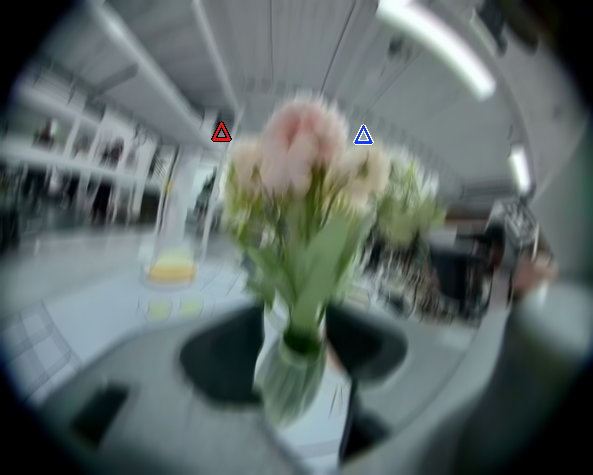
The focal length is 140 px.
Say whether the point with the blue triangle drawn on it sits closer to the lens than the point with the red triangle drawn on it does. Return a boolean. True
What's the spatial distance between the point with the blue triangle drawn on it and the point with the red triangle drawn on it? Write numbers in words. Three thousand nine hundred forty millimetres.
